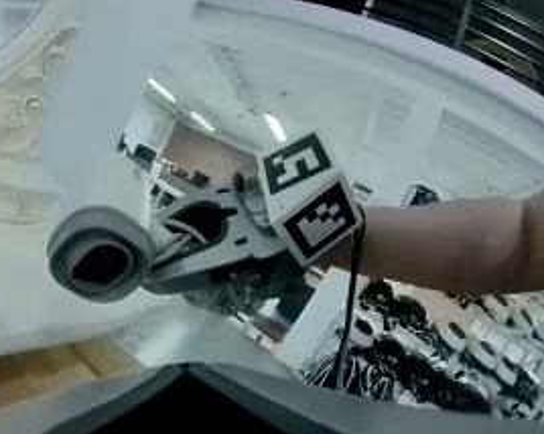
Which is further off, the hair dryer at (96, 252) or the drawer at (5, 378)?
drawer
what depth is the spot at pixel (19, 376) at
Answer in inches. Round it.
13
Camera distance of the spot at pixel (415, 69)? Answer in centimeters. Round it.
243
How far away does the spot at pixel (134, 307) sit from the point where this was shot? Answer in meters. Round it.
0.48
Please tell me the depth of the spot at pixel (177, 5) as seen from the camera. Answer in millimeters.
788
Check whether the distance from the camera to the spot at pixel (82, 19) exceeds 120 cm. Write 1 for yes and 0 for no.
0
